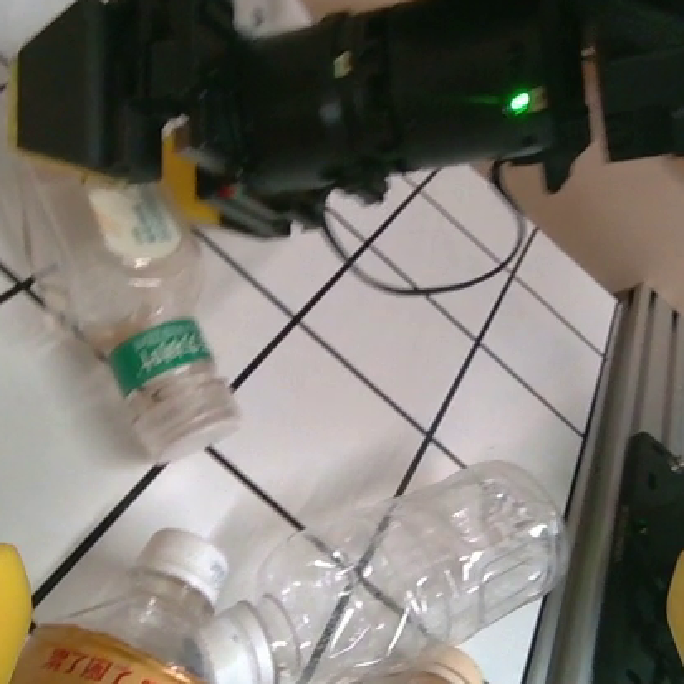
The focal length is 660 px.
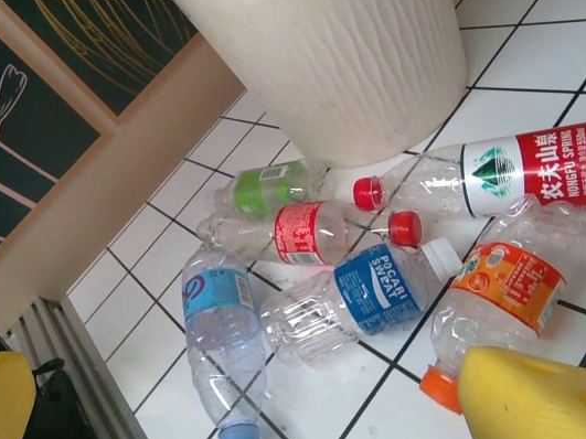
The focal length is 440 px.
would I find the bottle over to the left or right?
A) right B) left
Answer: A)
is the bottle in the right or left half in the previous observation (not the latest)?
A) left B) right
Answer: A)
